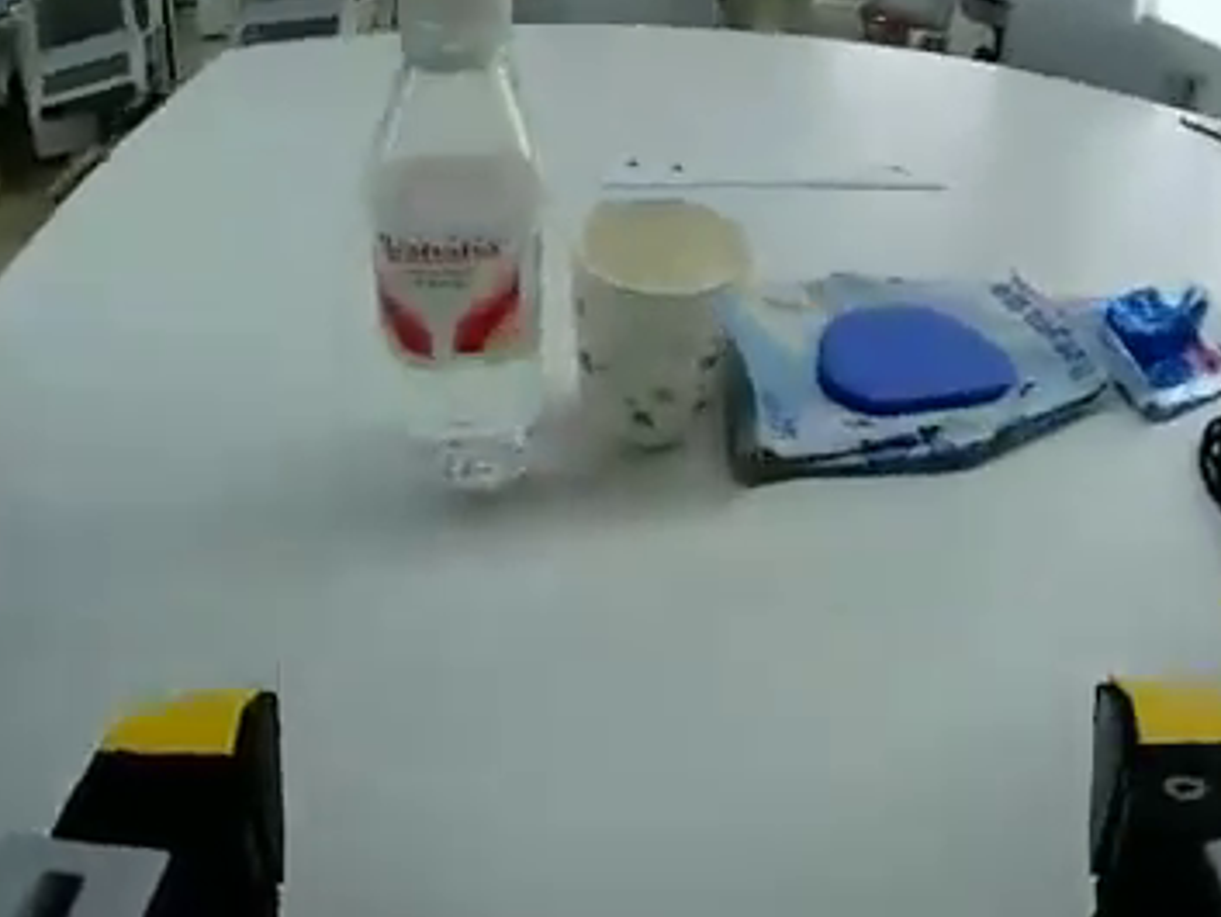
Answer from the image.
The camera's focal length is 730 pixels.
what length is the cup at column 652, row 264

Somewhere around 3.7 inches.

